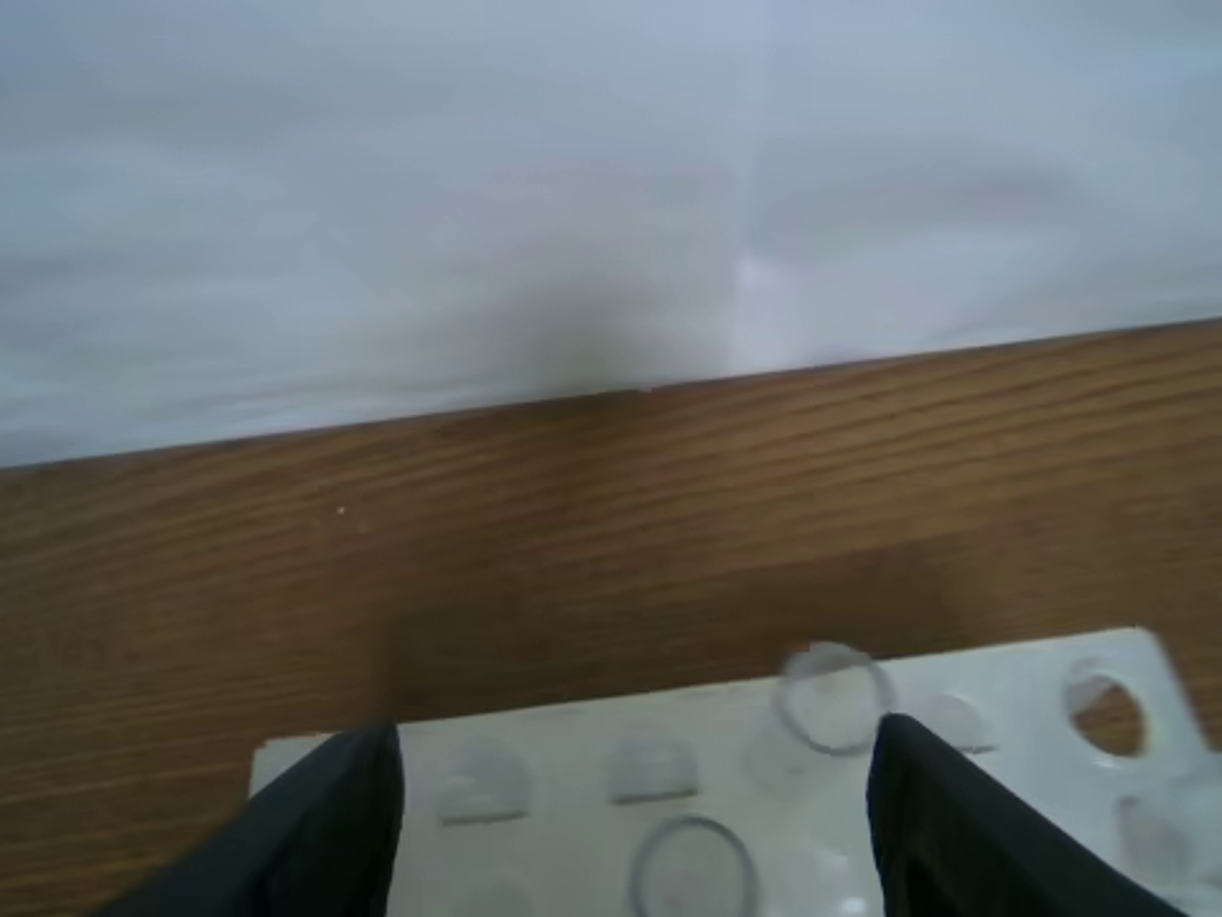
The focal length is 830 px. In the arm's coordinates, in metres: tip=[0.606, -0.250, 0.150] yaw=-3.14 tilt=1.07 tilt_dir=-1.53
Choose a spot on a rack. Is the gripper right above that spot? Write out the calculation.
Rack: pixel (724, 775)
Where the gripper would land: (651, 861)
Gap right in the picture ≈ 0.014 m
Gap up in the picture ≈ 0.015 m
Picture right, in the arm's axes = (cos(yaw), sin(yaw)) = (cos(-3.14), sin(-3.14)) = (-1.000, -0.002)
Picture up, in the arm's axes = (-sin(yaw), cos(yaw)) = (0.002, -1.000)
Move = gap right · picture right + gap up · picture up = 0.014 · (-1.000, -0.002) + 0.015 · (0.002, -1.000) = (-0.014, -0.015) m
Goal = tip + move = (0.606, -0.250) + (-0.014, -0.015) = (0.592, -0.265) m
Distance to move = √((-0.014)² + (-0.015)²) = 0.021 m
Lined up (within 0.02 m)? 0.021 ≥ 0.02, so no
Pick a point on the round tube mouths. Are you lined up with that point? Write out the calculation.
Round tube mouths: pixel (831, 694)
Where the gripper would land: (651, 861)
Gap right in the picture ≈ 0.035 m
Gap up in the picture ≈ 0.031 m
Picture right, in the arm's axes = (cos(yaw), sin(yaw)) = (cos(-3.14), sin(-3.14)) = (-1.000, -0.002)
Picture up, in the arm's axes = (-sin(yaw), cos(yaw)) = (0.002, -1.000)
Move = gap right · picture right + gap up · picture up = 0.035 · (-1.000, -0.002) + 0.031 · (0.002, -1.000) = (-0.035, -0.031) m
Goal = tip + move = (0.606, -0.250) + (-0.035, -0.031) = (0.571, -0.281) m
Distance to move = √((-0.035)² + (-0.031)²) = 0.047 m
Lined up (within 0.02 m)? 0.047 ≥ 0.02, so no
